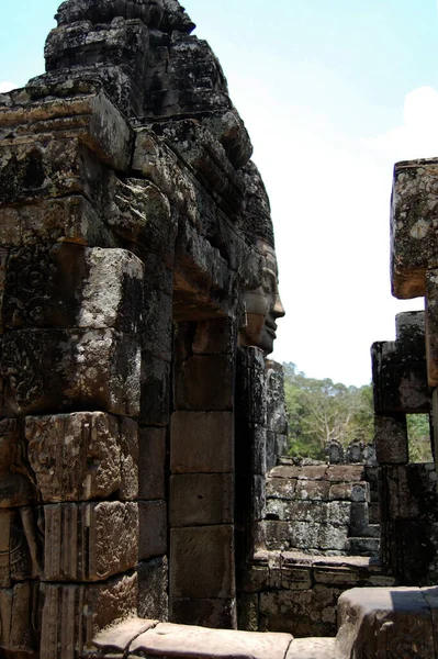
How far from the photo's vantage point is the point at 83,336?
4.20 metres

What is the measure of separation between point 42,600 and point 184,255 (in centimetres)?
284

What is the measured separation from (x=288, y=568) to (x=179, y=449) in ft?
6.16

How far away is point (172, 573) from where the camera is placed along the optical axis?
7.01 m

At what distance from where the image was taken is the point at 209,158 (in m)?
6.33

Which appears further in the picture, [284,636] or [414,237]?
[284,636]

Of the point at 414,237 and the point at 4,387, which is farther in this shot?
the point at 4,387

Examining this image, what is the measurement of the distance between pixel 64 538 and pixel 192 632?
2.89ft

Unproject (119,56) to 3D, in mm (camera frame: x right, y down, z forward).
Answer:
(-1106, -3019, 7945)

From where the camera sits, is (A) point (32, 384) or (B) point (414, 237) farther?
(A) point (32, 384)

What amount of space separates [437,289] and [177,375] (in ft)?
14.3

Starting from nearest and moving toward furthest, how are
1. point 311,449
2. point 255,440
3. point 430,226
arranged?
point 430,226, point 255,440, point 311,449

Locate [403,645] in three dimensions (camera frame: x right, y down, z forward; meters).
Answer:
(0.84, 1.43, 3.26)

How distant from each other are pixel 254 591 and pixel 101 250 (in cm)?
483

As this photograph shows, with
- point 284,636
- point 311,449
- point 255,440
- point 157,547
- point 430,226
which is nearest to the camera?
point 430,226

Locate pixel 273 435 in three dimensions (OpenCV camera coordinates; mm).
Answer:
(892, 1722, 11672)

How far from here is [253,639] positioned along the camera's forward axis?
3818 millimetres

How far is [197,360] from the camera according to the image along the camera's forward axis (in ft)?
23.8

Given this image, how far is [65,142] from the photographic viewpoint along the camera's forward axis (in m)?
4.32

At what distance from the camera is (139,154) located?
5051mm

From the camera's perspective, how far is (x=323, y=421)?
4447cm

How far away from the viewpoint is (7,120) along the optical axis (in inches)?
178

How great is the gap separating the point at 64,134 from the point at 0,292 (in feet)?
3.38
